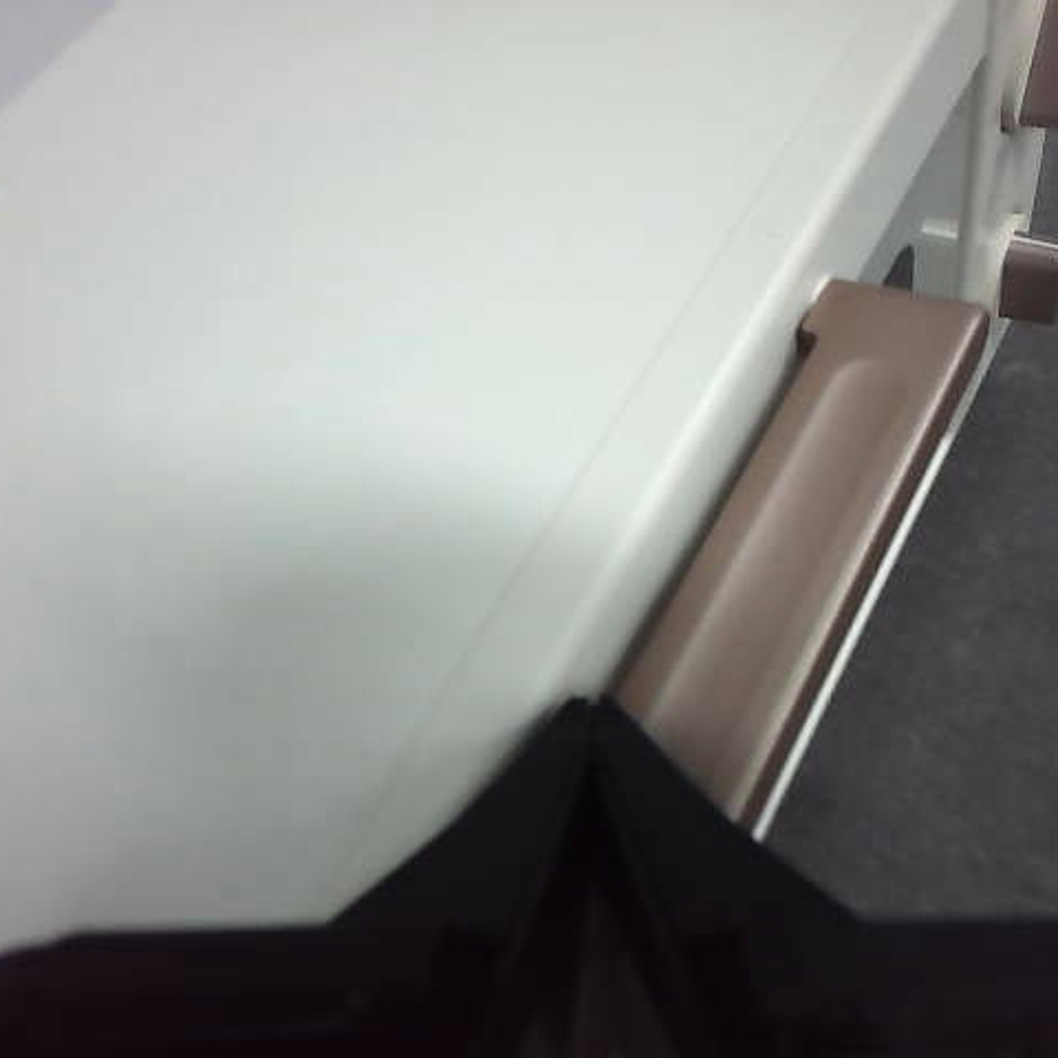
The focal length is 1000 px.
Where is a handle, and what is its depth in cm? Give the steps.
Pixel: (728, 671)
Endpoints: (728, 500), (877, 572)
Size in the image = √((877 − 728)² + (572 − 500)²) = 165 px
Real size ≈ 2.5 cm
Depth = focal length × real size ÷ size in the image = 1000 × 2.5 ÷ 165 = 15.2 cm
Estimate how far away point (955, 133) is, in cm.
21.8
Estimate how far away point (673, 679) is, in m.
0.144
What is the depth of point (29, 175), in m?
0.207
